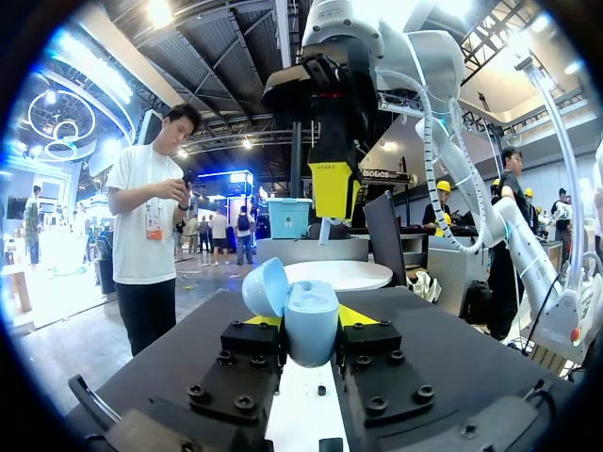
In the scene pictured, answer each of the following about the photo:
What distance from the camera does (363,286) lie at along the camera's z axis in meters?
0.802

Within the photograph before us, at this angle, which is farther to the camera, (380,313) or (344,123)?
(380,313)

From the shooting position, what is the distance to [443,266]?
1.745 m

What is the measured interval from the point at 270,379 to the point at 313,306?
43 mm

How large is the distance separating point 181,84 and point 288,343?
243.57 inches

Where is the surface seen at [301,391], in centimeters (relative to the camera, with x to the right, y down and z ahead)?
(-1.1, 21.1, 19.7)

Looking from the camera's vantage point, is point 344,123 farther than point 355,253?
No

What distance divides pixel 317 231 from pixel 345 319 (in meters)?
1.368

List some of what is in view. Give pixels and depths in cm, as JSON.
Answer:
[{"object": "case", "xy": [308, 312], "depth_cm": 9.0}]

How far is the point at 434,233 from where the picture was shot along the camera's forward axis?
2.080 m

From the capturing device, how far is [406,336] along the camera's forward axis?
1.082ft

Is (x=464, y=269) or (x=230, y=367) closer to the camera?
(x=230, y=367)

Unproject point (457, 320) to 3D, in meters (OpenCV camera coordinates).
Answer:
(0.349, 0.214, 0.340)

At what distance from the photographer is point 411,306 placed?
1.573 feet

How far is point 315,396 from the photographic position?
18.6 centimetres

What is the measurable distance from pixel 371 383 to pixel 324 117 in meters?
0.170

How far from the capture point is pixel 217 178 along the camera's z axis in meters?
6.490

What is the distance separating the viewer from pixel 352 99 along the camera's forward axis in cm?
12.7
